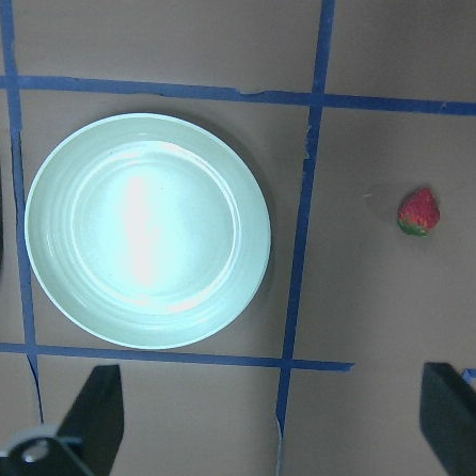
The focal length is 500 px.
Q: Estimate how far the plate at pixel x=148, y=232 sits to the left or right of the gripper tips.
1: left 9 centimetres 2: right 9 centimetres
A: 1
Q: Estimate how far the strawberry at pixel x=419, y=213 sits to the left or right of the gripper tips.
1: left 13 centimetres 2: right 13 centimetres
A: 2
Q: How far forward along the gripper's pointing direction does the plate at pixel x=148, y=232 sit relative to the gripper's fingertips?
1: 13 centimetres 2: 51 centimetres 3: 26 centimetres
A: 3
Q: Is the strawberry at pixel x=419, y=213 beyond where the jaws end up after a 20 centimetres advance along their pointing direction?
1: No 2: Yes
A: 2
